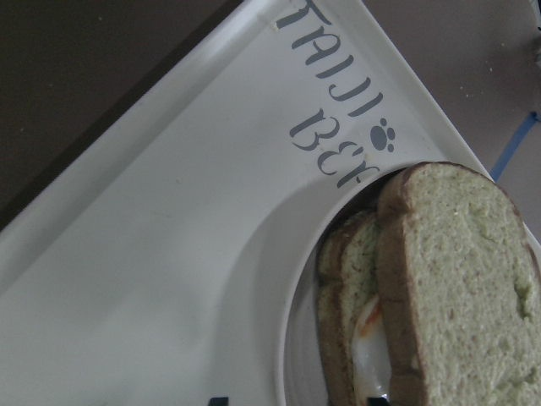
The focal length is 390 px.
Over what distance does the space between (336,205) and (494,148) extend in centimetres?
15.2

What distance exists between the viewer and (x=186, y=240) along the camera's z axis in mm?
182

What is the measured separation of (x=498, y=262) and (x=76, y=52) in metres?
0.230

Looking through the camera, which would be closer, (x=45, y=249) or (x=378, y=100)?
(x=45, y=249)

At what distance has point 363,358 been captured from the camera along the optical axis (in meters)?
0.188

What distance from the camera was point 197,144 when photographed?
0.187 m

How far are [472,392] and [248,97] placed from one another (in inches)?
6.87

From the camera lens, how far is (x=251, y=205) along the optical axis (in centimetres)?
19.8

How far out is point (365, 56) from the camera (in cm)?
23.6

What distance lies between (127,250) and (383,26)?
0.201 meters

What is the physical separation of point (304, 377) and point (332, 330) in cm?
3.0

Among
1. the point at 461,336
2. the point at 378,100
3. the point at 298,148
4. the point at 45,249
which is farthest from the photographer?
the point at 378,100

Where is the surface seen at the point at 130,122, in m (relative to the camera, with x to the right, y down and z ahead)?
(-0.061, -0.036, 0.172)

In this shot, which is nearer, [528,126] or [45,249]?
[45,249]

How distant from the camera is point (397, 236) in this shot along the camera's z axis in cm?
18.4

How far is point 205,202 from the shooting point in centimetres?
18.7

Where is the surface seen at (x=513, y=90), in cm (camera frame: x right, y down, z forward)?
(18.8, -8.9, 30.3)

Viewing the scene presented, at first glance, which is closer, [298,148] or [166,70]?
[166,70]

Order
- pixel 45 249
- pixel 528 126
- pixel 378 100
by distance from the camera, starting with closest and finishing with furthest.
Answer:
pixel 45 249
pixel 378 100
pixel 528 126

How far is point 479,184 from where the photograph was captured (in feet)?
0.714

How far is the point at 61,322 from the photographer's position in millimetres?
158

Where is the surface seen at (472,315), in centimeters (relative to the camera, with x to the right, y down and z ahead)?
(9.7, 5.3, 19.0)

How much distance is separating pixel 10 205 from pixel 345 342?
0.158 metres
